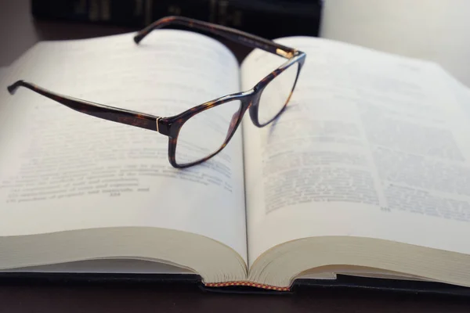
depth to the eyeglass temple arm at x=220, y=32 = 602 millimetres
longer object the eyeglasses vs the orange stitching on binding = The eyeglasses
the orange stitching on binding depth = 443 millimetres
